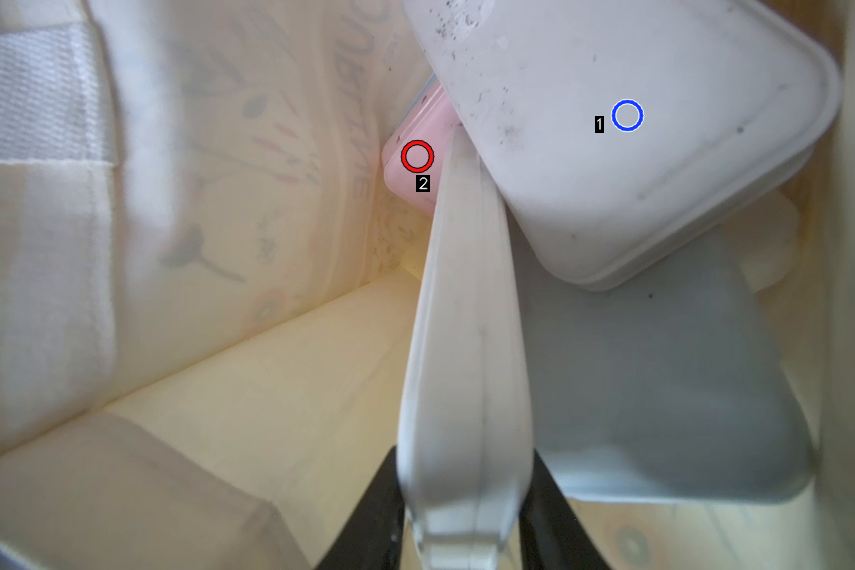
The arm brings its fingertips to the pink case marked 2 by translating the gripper 26mm to the left, 63mm up and 130mm forward.
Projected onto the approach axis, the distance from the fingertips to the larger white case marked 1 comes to 42mm.
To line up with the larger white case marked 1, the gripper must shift right.
